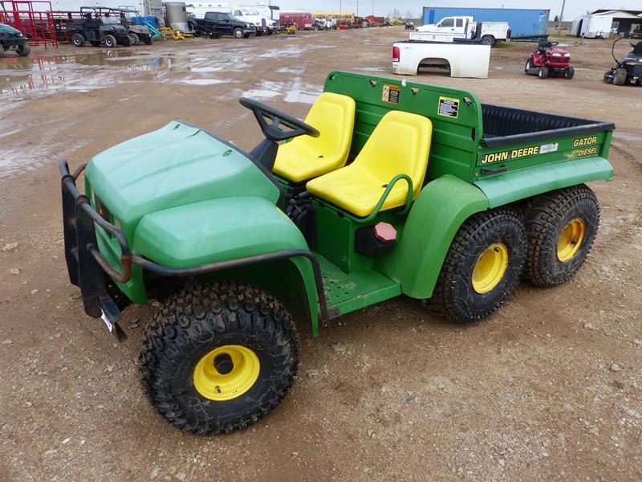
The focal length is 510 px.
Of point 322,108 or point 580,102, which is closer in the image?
point 322,108

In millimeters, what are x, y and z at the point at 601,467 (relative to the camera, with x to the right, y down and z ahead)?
(1313, 1058, 2389)

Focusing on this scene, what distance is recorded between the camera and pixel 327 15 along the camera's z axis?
67438 mm

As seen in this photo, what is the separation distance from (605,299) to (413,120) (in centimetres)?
201

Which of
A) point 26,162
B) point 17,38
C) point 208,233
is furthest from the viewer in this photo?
point 17,38

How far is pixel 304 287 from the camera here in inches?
99.0

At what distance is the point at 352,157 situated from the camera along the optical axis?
4117 mm

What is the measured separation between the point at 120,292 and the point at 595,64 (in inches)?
951

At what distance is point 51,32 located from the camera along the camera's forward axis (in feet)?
79.8

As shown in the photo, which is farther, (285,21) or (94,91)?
(285,21)

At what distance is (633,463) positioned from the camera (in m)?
2.41

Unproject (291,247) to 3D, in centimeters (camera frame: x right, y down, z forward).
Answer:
(-14, 3, 236)

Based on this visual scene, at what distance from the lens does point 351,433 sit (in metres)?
2.57

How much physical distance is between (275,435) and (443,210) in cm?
156

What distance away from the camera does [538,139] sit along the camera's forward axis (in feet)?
11.0

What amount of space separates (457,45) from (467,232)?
14.7 meters

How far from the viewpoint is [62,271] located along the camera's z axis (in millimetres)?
3984

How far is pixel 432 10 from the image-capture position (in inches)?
1540

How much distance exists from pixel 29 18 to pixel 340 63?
636 inches

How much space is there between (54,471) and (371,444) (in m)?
1.47

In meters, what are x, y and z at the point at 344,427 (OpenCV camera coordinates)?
(0.12, 0.95, 2.61)

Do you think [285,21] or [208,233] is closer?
[208,233]

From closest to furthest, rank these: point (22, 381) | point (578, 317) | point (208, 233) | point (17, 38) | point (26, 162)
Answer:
point (208, 233), point (22, 381), point (578, 317), point (26, 162), point (17, 38)
